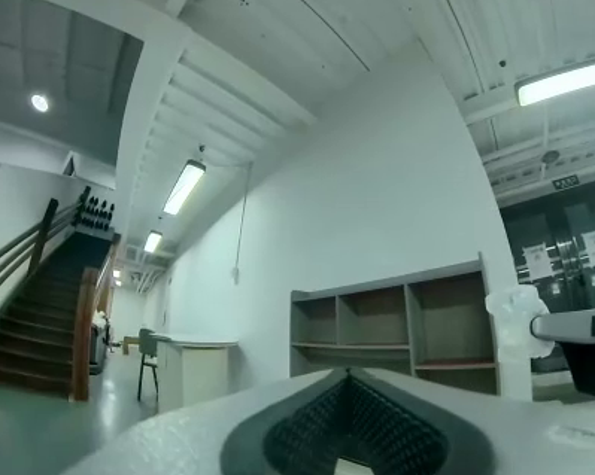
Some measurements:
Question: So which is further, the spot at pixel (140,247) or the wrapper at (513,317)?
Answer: the spot at pixel (140,247)

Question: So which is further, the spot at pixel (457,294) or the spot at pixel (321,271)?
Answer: the spot at pixel (321,271)

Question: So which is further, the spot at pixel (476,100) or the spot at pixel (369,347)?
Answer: the spot at pixel (476,100)

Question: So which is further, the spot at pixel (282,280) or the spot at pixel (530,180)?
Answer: the spot at pixel (530,180)

